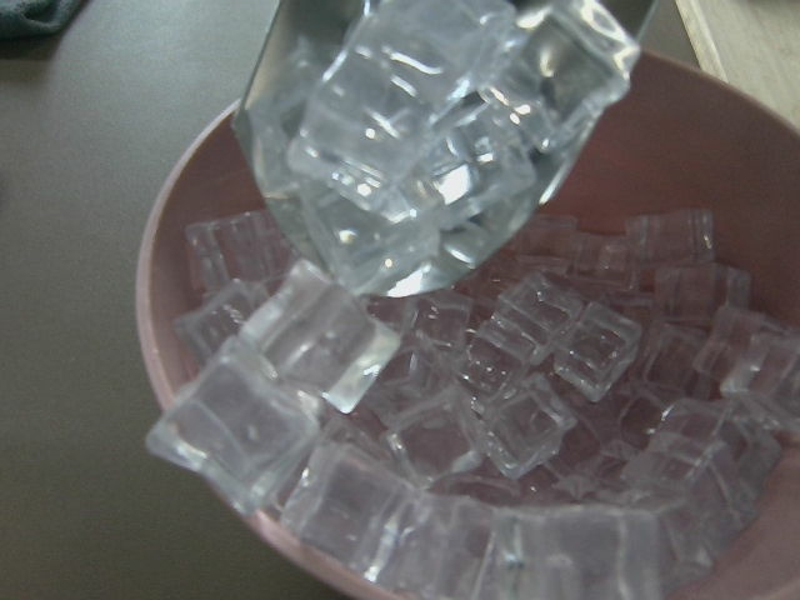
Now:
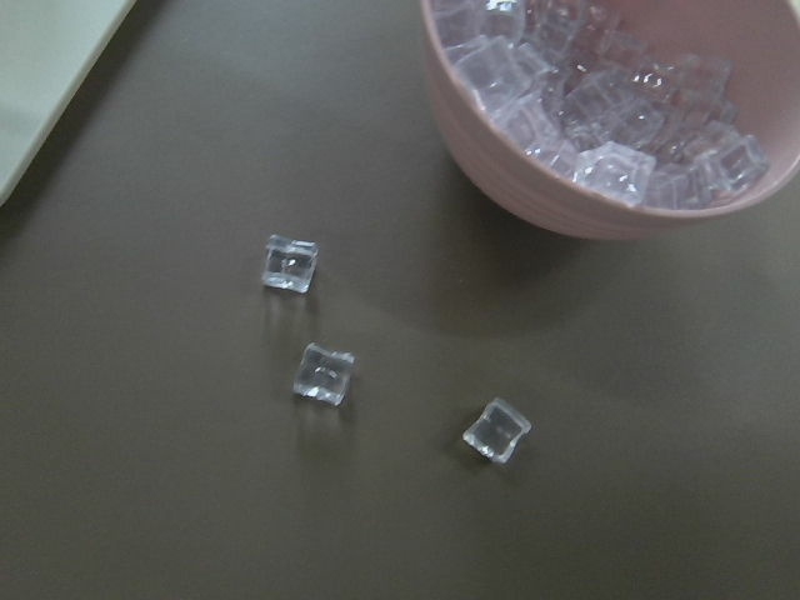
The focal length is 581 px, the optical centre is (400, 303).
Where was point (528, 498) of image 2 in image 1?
out of view
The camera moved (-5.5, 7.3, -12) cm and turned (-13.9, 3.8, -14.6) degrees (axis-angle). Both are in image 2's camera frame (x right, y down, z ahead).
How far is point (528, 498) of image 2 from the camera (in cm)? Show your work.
Same point in image 1: out of view, so can't triangulate
Estimated depth ≈ 30.1 cm
